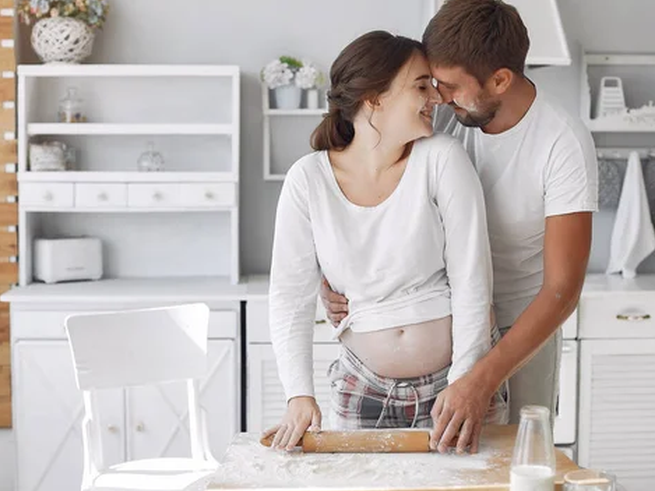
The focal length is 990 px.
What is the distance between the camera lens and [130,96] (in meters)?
3.89

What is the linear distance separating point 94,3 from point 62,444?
1600 millimetres

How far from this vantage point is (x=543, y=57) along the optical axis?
3.50 m

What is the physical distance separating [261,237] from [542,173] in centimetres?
218

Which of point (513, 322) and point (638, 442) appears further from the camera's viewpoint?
point (638, 442)

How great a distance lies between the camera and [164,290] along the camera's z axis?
3.55m

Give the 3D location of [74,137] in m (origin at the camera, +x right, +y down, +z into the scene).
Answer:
(-0.99, -0.42, 3.90)

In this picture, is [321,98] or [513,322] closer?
[513,322]

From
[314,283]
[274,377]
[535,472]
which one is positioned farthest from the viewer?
[274,377]

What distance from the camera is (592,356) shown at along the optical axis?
3.52 meters

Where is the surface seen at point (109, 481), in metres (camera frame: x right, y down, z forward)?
(-0.60, 0.65, 2.74)

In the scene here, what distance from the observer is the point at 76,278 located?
3.74 metres

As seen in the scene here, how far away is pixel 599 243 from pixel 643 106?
0.57 m

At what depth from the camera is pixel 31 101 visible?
374 centimetres

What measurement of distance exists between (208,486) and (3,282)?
2453 mm

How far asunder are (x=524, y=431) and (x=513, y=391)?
2.20ft

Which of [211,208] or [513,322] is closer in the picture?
[513,322]

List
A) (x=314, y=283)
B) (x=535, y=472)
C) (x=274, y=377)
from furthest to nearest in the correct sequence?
(x=274, y=377), (x=314, y=283), (x=535, y=472)

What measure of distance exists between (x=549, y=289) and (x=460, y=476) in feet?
1.50

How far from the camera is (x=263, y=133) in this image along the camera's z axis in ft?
12.8

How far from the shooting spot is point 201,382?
137 inches

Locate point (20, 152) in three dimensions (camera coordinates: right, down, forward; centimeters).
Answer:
(-112, -34, 365)

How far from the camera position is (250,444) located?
5.73 ft
